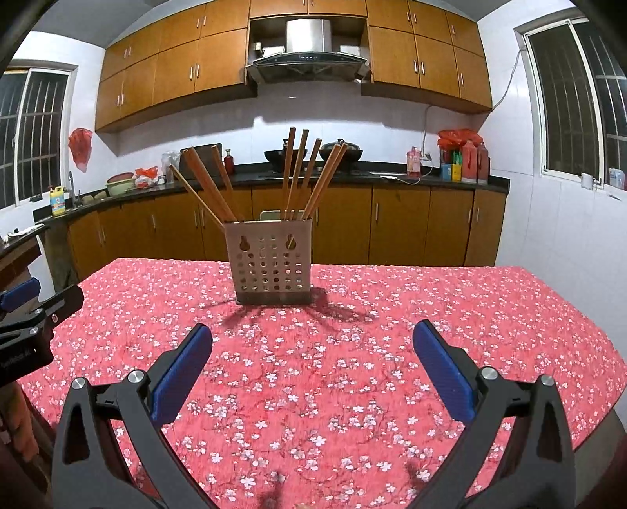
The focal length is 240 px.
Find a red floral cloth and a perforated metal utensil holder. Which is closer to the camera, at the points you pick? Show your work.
Red floral cloth: pixel (316, 403), depth ≈ 21.8 cm
Perforated metal utensil holder: pixel (270, 266), depth ≈ 37.5 cm
Depths: 21.8 < 37.5
Closer: red floral cloth
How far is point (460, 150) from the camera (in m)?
1.649
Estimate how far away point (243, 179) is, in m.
1.512
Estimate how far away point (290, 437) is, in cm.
17.9
